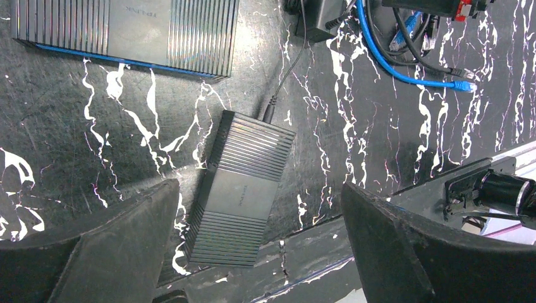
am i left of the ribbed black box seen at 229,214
nope

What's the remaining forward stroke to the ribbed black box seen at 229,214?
34 mm

